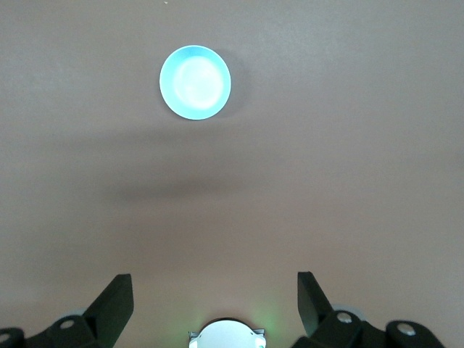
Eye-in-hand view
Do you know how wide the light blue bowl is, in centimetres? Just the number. 12.1
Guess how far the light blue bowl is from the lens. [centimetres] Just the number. 49.5
